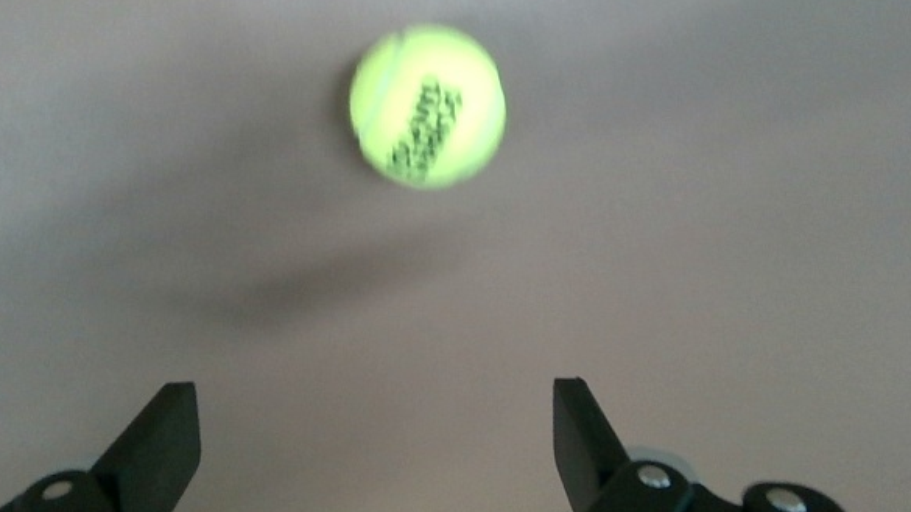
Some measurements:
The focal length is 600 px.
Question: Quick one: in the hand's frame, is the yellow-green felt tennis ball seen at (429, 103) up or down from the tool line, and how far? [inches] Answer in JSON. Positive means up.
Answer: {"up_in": 3.1}

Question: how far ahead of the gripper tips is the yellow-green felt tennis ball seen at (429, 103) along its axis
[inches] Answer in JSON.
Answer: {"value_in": 3.2}

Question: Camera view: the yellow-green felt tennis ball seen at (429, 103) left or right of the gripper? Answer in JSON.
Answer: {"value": "right"}

